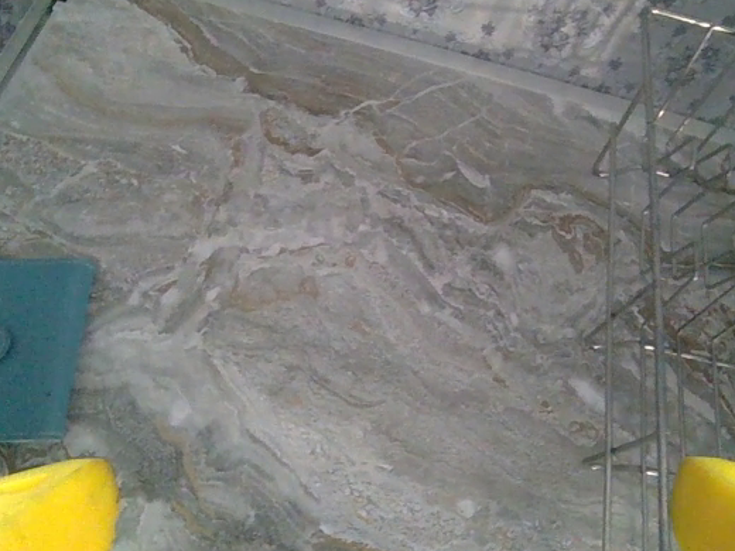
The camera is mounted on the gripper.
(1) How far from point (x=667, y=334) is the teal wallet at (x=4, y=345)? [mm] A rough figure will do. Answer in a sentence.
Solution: I'd say 424 mm.
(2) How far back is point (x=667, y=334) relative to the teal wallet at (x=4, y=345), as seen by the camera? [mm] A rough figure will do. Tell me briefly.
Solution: 85 mm farther.
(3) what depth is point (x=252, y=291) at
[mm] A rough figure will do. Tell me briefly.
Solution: 360 mm.
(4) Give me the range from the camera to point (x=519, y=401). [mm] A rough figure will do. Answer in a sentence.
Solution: Its depth is about 355 mm.
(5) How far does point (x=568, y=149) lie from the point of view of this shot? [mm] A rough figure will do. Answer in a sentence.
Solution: The depth is 447 mm.
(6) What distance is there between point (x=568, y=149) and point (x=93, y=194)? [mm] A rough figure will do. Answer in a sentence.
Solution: They're about 357 mm apart.
